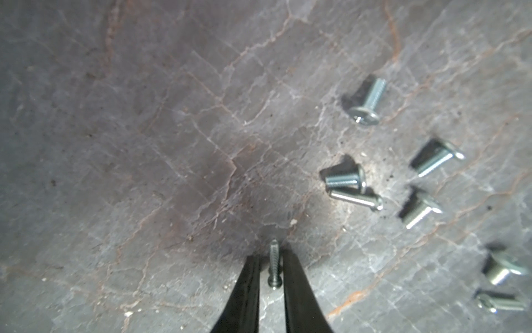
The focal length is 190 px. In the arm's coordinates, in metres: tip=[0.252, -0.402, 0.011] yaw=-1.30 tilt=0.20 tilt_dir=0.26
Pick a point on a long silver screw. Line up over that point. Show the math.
Long silver screw: at (274, 280)
Going straight down, the gripper lands at: (268, 267)
Error right in the image: about 0.003 m
Error up in the image: about -0.006 m
Image right, in the arm's axes = (cos(yaw), sin(yaw)) = (cos(-1.30), sin(-1.30)) = (0.267, -0.964)
Image up, in the arm's axes = (-sin(yaw), cos(yaw)) = (0.964, 0.267)
Move = error right * image right + error up * image up = 0.003 * (0.267, -0.964) + (-0.006) * (0.964, 0.267) = (-0.005, -0.004) m
New position = tip + move = (0.252, -0.402) + (-0.005, -0.004) = (0.247, -0.406) m
Distance to move = sqrt((-0.005)^2 + (-0.004)^2) = 0.006 m
Already lined up (within 0.02 m)? 0.006 < 0.02, so yes
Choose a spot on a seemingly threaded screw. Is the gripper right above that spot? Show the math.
Seemingly threaded screw: at (372, 201)
Going straight down, the gripper lands at: (268, 267)
Error right in the image: about 0.046 m
Error up in the image: about 0.037 m
Image right, in the arm's axes = (cos(yaw), sin(yaw)) = (cos(-1.30), sin(-1.30)) = (0.267, -0.964)
Image up, in the arm's axes = (-sin(yaw), cos(yaw)) = (0.964, 0.267)
Move = error right * image right + error up * image up = 0.046 * (0.267, -0.964) + 0.037 * (0.964, 0.267) = (0.048, -0.034) m
New position = tip + move = (0.252, -0.402) + (0.048, -0.034) = (0.300, -0.436) m
Distance to move = sqrt(0.048^2 + (-0.034)^2) = 0.059 m
Lined up (within 0.02 m)? 0.059 >= 0.02, so no
